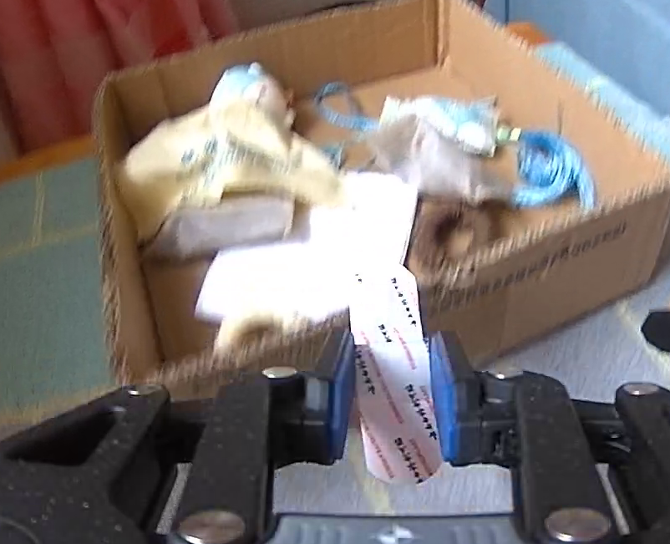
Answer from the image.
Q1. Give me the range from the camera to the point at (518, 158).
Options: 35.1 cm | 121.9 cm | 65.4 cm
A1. 35.1 cm

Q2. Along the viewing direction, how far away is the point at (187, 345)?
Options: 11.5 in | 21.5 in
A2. 11.5 in

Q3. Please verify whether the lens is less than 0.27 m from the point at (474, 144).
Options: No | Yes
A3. No

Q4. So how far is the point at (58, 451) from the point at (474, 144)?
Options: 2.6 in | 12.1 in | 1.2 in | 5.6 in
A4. 12.1 in

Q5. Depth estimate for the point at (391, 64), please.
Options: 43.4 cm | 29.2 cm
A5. 43.4 cm

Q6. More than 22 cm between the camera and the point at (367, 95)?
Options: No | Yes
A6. Yes

